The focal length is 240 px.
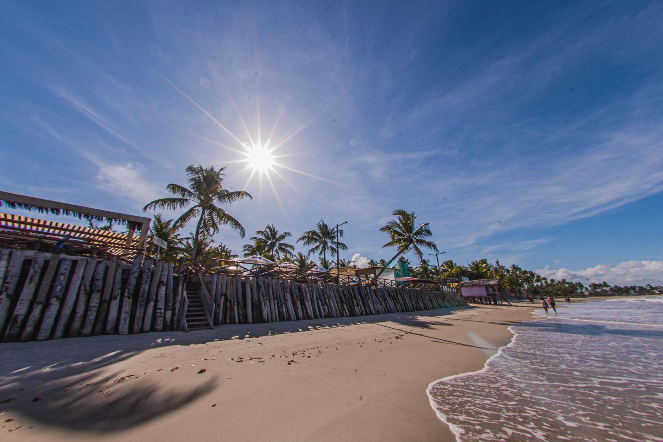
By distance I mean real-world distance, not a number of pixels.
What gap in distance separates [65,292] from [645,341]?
819 inches

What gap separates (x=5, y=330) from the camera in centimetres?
659

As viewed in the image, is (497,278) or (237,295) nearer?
(237,295)

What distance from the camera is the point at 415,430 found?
298cm

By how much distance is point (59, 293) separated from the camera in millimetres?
7312

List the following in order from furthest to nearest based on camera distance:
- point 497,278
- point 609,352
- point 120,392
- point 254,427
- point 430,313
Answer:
point 497,278, point 430,313, point 609,352, point 120,392, point 254,427

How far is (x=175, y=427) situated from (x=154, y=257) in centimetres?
1581

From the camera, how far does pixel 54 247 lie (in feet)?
33.4

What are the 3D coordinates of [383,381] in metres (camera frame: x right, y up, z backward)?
(0.99, -3.05, -4.52)

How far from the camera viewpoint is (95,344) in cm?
648

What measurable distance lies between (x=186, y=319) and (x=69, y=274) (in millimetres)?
3958

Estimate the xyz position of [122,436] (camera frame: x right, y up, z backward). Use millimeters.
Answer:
(-2158, -2222, -2449)

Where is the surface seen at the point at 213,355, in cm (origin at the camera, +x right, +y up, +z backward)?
(-289, -330, -581)

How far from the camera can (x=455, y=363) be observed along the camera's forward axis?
630cm

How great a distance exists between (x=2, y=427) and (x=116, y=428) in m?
1.09

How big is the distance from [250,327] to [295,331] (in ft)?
6.41

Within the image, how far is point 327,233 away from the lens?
114 ft

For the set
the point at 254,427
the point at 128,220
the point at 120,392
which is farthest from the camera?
the point at 128,220

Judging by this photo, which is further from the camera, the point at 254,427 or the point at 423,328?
the point at 423,328

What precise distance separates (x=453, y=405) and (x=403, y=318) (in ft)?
45.6

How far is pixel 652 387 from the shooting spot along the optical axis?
4.77 metres

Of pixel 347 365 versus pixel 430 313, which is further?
pixel 430 313

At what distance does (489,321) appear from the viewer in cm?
1720
